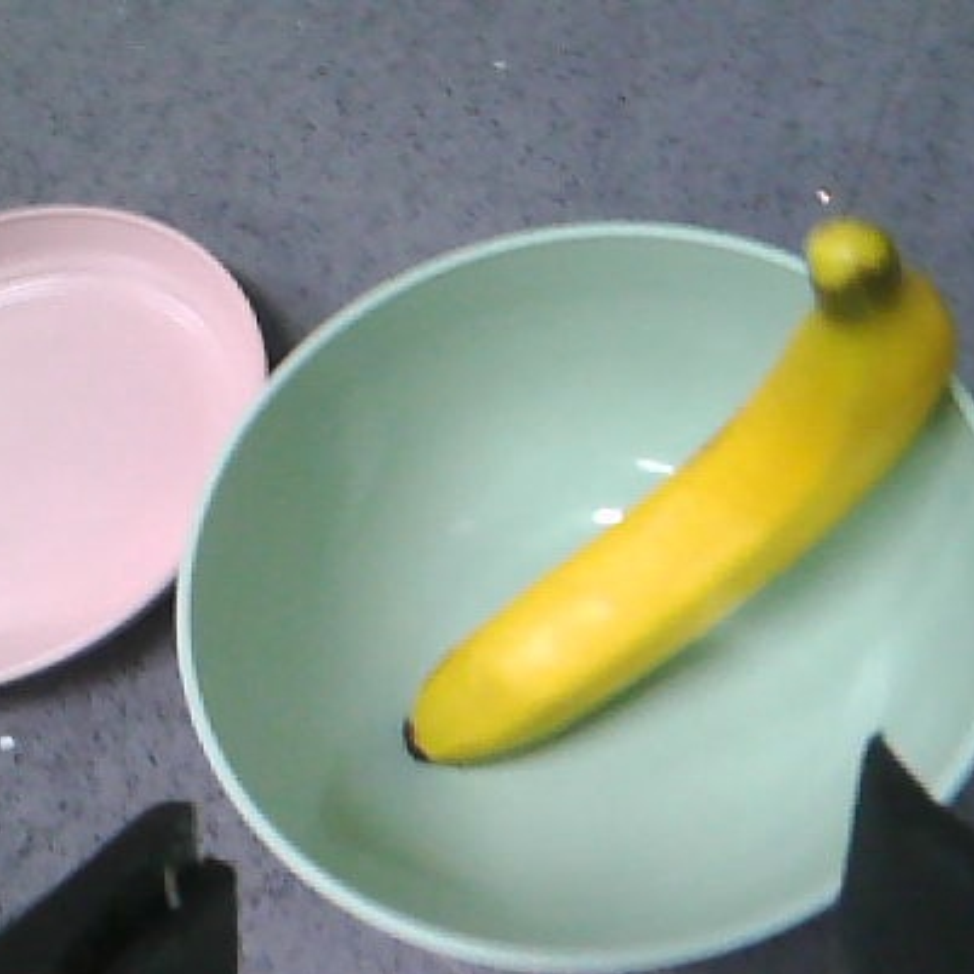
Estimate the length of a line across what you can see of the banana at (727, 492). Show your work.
Actual size ≈ 16.0 cm
Opposite edges: (502, 753), (919, 271)
Size in the image = √((919 - 502)² + (753 - 271)²) = 637 px
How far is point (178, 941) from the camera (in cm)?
10.0
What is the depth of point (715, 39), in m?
0.482
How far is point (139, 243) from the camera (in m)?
0.447
